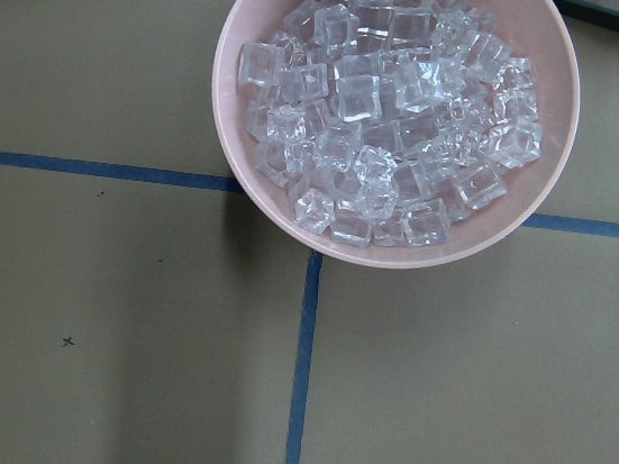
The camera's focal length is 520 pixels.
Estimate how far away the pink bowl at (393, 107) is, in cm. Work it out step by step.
Actual size ≈ 20.4 cm
Edges: (214, 107), (577, 107)
Size in pixels = 577 - 214 = 363 px
Depth = focal length * actual size / size in pixels = 520 * 20.4 / 363 = 29.2 cm
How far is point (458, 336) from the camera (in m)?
0.36
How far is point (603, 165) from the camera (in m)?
0.38
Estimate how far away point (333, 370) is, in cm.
36.2
